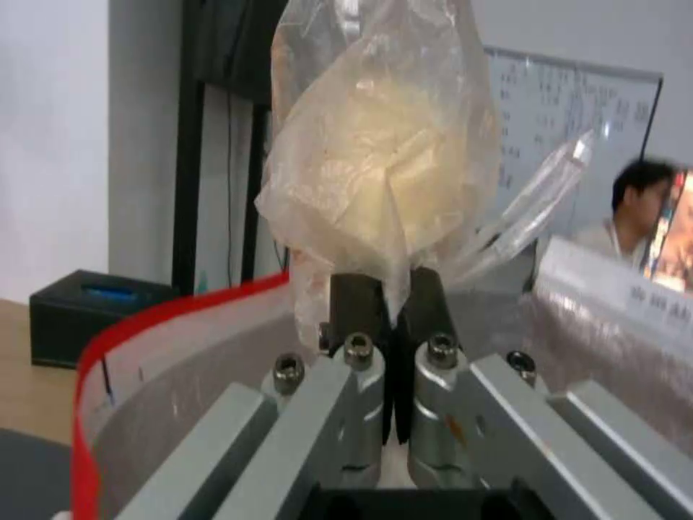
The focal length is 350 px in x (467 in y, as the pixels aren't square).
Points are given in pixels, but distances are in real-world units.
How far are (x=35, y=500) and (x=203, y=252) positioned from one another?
0.80 metres

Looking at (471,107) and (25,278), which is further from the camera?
(25,278)

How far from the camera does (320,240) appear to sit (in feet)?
0.40

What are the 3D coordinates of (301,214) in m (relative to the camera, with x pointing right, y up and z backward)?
(-0.017, 0.012, -0.121)

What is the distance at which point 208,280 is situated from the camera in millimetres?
1211

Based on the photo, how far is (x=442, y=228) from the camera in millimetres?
123

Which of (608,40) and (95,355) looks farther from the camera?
(608,40)

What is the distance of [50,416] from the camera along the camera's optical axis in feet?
1.64

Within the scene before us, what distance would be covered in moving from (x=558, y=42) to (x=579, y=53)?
0.17 m

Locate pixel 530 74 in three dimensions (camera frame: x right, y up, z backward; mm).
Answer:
(1444, 1110, -2735)

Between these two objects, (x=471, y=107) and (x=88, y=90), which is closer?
(x=471, y=107)

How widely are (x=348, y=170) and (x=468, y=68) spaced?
52mm

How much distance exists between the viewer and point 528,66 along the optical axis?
2.72 m

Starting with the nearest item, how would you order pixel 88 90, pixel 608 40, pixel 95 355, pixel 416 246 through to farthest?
pixel 416 246, pixel 95 355, pixel 88 90, pixel 608 40

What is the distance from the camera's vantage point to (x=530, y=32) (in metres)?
2.66

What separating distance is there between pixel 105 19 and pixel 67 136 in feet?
0.63

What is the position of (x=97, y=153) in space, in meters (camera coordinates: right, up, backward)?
(-0.505, 0.161, -0.682)

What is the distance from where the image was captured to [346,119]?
0.12 m

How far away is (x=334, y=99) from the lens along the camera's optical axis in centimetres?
12.3

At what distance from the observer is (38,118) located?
0.67 metres

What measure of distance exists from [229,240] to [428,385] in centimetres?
131.5

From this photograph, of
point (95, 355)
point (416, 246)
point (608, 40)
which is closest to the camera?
point (416, 246)

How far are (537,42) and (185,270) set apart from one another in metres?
2.90
